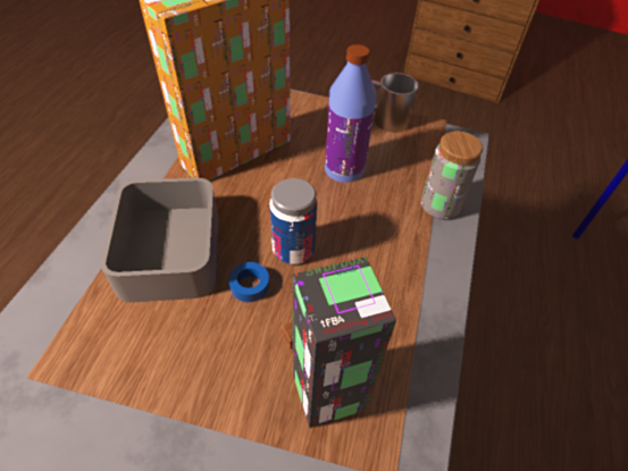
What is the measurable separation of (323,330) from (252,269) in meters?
0.290

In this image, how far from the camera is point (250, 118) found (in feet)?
2.467

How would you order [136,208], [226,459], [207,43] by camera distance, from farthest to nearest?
[136,208]
[207,43]
[226,459]

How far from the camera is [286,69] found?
73.8cm

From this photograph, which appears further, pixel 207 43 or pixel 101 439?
pixel 207 43

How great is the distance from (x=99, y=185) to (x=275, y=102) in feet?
4.836

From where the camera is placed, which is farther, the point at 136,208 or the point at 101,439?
the point at 136,208

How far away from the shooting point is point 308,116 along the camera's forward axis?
899mm

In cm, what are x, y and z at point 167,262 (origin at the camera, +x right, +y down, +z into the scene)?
(-20.6, 3.9, 66.7)

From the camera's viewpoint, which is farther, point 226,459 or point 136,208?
point 136,208

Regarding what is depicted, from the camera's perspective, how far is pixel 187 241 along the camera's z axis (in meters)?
0.693

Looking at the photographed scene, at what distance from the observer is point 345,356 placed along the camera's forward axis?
40.6 centimetres

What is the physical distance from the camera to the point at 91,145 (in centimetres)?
214.1

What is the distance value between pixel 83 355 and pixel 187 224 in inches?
9.09

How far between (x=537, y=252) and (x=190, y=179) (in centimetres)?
157.0

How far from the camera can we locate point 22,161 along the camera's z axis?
2.060 meters

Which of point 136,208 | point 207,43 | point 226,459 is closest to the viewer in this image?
point 226,459

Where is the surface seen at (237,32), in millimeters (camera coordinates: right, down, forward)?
(-102, -273, 639)

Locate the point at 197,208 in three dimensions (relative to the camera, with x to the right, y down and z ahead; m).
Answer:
(-0.181, -0.042, 0.735)

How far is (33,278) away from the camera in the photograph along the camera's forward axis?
64.8 centimetres

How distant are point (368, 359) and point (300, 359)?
8.2 cm

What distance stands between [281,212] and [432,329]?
0.251 metres

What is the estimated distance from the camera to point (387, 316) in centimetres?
38.3
